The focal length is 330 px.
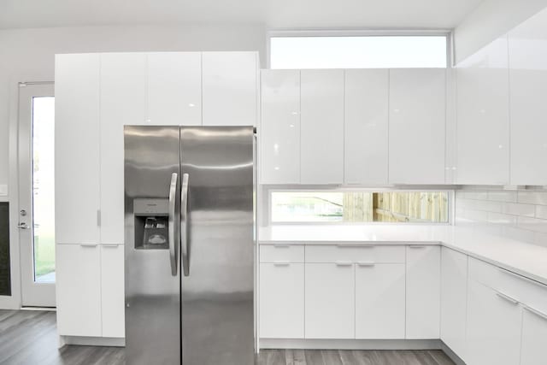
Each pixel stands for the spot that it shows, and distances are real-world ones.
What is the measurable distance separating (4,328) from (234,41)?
342 cm

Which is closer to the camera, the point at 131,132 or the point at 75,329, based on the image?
the point at 131,132

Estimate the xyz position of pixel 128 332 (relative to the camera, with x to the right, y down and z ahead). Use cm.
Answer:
(-96, 99, 219)

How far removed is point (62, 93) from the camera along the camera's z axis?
2.69m

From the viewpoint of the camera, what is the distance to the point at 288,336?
2.60 m

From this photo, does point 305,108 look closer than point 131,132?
No

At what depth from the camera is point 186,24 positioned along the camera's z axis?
128 inches

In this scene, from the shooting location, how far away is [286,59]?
3393 millimetres

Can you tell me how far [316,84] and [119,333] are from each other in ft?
8.75

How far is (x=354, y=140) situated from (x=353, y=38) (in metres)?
1.21

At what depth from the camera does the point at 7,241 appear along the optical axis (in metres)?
3.44

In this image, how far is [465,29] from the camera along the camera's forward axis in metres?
3.14

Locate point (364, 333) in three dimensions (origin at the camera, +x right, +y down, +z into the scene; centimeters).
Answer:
(71, 119, 258)

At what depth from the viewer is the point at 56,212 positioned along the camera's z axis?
105 inches

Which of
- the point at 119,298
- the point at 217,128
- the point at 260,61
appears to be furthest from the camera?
the point at 260,61

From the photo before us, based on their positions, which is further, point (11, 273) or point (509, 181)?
point (11, 273)

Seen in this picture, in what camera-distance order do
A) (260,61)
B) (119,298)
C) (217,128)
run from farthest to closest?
(260,61) > (119,298) > (217,128)

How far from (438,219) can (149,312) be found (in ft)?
9.25

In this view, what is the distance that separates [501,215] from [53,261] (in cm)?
428

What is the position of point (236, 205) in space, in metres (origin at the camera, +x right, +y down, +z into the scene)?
(-0.24, 0.15, 2.14)

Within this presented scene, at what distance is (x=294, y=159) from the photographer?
296cm

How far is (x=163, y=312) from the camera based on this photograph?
2.18 metres

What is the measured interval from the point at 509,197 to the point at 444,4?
175 centimetres
